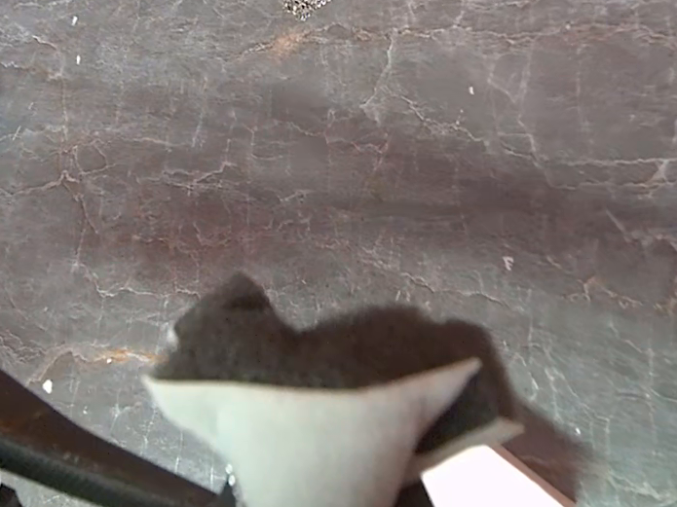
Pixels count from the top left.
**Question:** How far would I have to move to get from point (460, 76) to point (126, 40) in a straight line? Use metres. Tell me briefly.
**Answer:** Going straight from point (460, 76) to point (126, 40) covers 0.209m.

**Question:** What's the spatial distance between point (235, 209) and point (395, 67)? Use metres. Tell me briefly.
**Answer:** The distance of point (235, 209) from point (395, 67) is about 0.109m.

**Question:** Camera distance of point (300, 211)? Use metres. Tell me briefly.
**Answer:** Seen from the camera, point (300, 211) lies at a depth of 0.334m.

